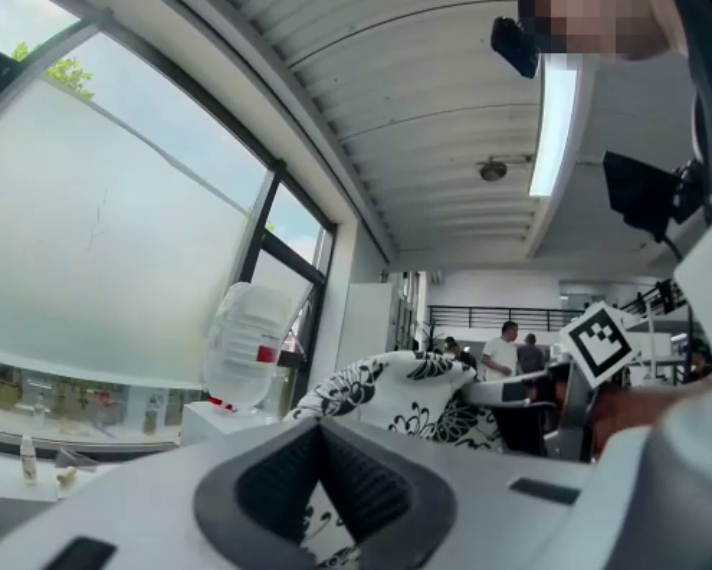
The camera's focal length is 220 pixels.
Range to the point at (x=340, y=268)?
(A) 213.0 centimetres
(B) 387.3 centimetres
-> A
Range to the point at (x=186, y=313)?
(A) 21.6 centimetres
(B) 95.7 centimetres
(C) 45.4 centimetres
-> B
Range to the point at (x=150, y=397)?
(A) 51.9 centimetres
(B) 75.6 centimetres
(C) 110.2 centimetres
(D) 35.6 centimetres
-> B
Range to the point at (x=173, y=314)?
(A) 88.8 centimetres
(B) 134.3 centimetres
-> A
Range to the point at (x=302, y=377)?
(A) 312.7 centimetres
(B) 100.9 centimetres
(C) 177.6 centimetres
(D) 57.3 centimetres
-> C
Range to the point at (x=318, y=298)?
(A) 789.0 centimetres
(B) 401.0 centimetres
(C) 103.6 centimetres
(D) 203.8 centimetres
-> D
